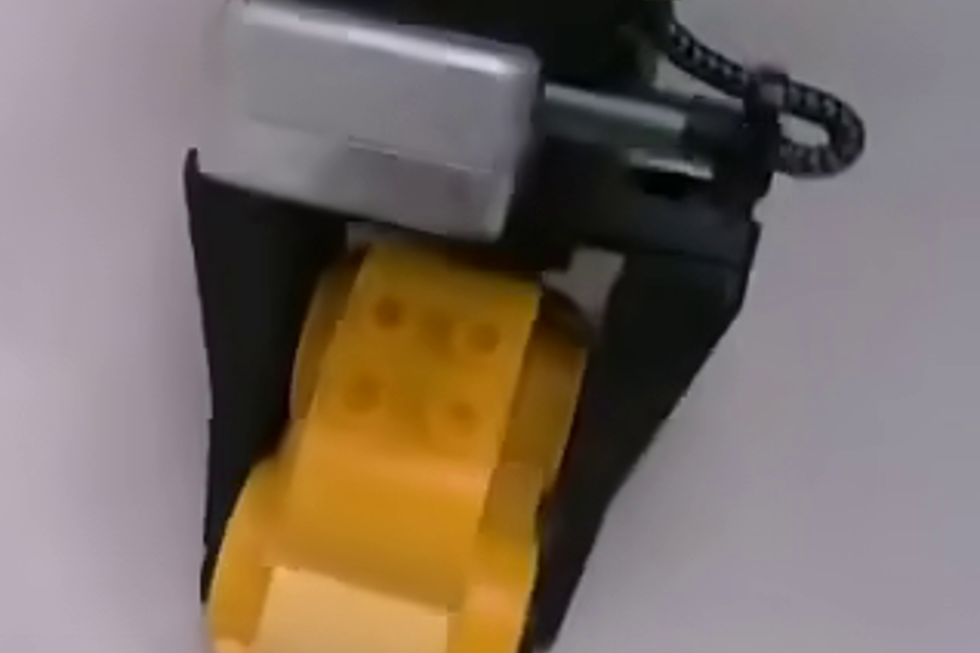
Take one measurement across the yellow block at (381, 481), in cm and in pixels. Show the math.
Actual size: about 4.8 cm
Edges: (280, 451), (536, 529)
Size in the image = sqrt((536 - 280)^2 + (529 - 451)^2) = 268 px
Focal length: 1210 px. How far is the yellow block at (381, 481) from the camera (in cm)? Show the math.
Depth = focal length * actual size / size in the image = 1210 * 4.8 / 268 = 21.7 cm
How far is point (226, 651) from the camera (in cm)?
22.1
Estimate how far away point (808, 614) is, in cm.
24.2
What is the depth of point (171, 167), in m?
0.295
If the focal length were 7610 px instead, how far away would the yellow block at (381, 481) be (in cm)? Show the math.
Depth = focal length * actual size / size in the image = 7610 * 4.8 / 268 = 136.3 cm
